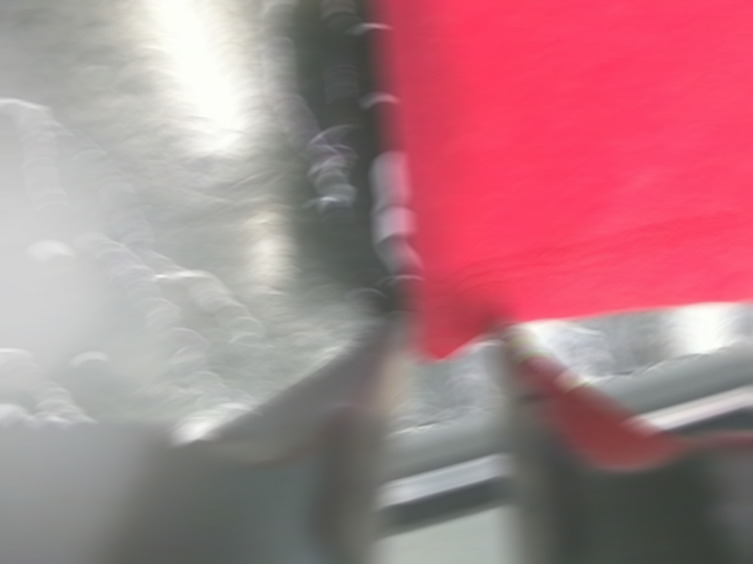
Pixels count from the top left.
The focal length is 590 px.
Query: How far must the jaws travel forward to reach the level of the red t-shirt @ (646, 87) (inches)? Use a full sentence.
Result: The approach depth from the fingertips to the red t-shirt @ (646, 87) is about 1.0 inches.
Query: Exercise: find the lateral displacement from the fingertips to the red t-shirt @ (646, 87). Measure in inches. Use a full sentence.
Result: Compared with the fingertips, the red t-shirt @ (646, 87) sits off to the side by 1.7 inches to the right.
